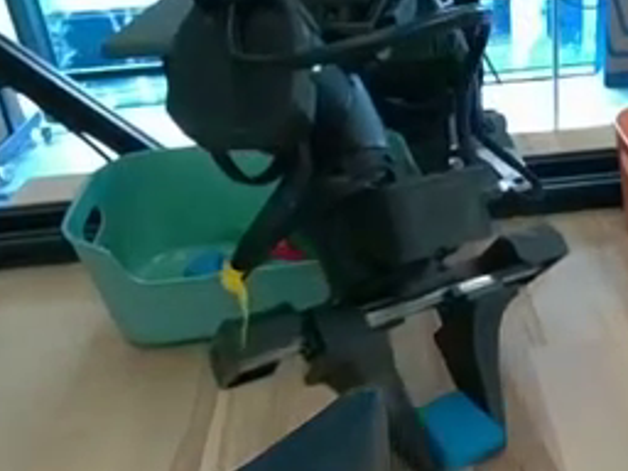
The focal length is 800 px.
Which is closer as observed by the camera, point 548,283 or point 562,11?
point 548,283

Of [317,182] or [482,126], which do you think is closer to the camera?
[317,182]

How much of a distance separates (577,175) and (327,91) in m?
0.337

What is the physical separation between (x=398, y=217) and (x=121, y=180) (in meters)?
0.289

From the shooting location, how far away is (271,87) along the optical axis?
0.321 m

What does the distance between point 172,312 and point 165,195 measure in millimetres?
120

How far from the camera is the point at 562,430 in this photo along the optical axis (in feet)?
1.237

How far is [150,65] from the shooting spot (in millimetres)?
3039

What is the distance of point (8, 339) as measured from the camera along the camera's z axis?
54.2 centimetres

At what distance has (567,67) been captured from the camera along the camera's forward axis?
3306 mm

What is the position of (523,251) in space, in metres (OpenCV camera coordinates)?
(0.104, 0.008, 0.384)

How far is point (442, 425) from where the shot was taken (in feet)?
1.209

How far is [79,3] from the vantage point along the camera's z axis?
318.7 cm

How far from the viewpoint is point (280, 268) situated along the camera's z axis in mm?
467

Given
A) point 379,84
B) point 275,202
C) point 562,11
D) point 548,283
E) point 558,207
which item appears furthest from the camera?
point 562,11

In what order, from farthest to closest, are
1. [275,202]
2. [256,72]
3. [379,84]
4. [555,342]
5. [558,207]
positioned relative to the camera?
[558,207], [379,84], [555,342], [275,202], [256,72]

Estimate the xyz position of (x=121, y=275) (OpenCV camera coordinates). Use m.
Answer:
(-0.103, 0.023, 0.474)

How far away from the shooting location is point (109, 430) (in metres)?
0.441

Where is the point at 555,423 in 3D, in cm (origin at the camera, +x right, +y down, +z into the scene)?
(12.1, 9.4, 38.4)

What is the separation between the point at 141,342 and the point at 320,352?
0.184m

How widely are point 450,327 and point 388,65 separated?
0.721 feet

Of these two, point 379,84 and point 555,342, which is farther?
point 379,84

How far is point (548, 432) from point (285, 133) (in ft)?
0.633
